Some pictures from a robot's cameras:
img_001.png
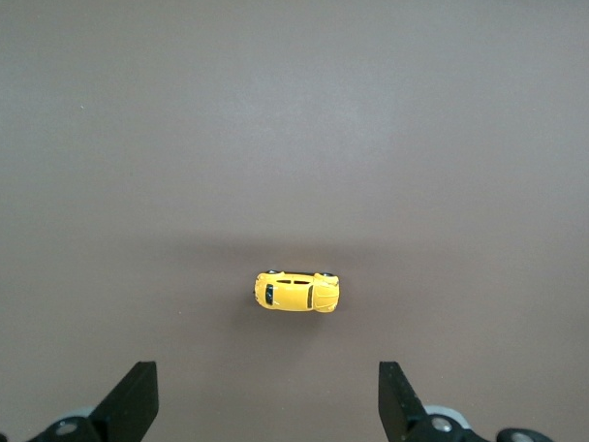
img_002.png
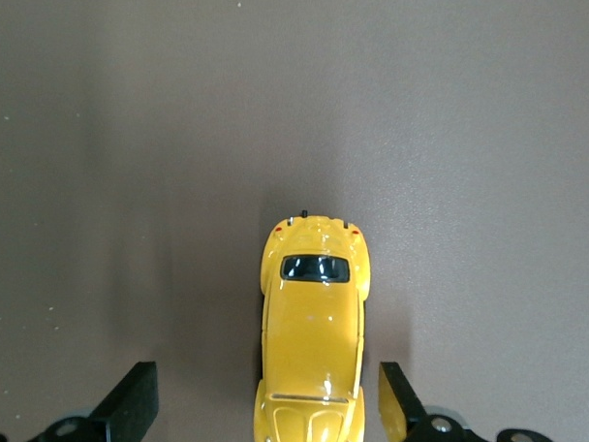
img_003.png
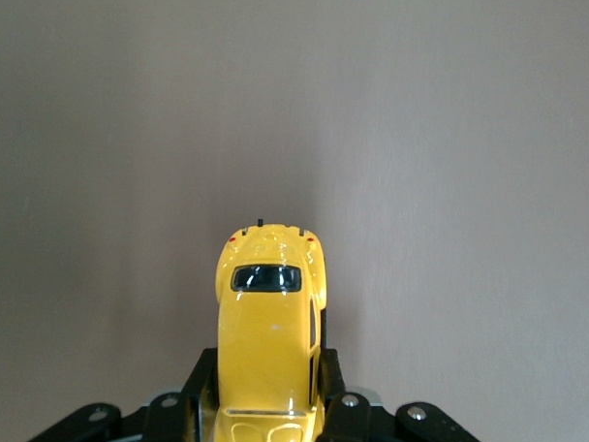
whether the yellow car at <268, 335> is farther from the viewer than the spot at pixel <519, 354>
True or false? False.
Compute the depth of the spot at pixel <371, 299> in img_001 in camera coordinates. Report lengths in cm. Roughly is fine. I'd say 48 cm.
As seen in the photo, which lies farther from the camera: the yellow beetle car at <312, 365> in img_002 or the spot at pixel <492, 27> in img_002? It's the spot at pixel <492, 27> in img_002.
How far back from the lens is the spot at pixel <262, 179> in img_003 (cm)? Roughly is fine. 20 cm or so.
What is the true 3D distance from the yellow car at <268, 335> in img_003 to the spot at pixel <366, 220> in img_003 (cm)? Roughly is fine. Looks like 9 cm.
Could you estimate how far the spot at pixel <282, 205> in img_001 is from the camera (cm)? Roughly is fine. 47 cm, roughly.
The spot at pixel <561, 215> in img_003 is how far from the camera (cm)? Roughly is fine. The camera is 19 cm from the spot at pixel <561, 215> in img_003.
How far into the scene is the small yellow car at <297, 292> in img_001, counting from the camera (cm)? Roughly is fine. 45 cm or so.
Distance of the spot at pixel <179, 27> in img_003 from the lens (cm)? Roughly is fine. That's 20 cm.
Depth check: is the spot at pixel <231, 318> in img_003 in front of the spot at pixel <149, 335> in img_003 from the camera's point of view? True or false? True.
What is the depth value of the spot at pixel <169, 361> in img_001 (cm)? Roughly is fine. I'd estimate 50 cm.
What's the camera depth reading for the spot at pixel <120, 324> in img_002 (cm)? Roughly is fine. About 18 cm.
